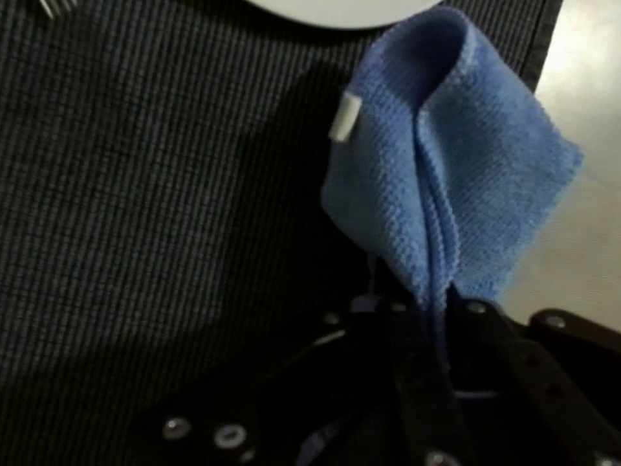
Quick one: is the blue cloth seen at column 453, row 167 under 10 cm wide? yes
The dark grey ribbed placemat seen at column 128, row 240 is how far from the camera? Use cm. Around 16.0 cm.
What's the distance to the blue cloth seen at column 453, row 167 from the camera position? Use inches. Depth: 5.7 in.
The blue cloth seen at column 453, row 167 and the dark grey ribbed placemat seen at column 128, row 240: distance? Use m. That's roughly 0.109 m.
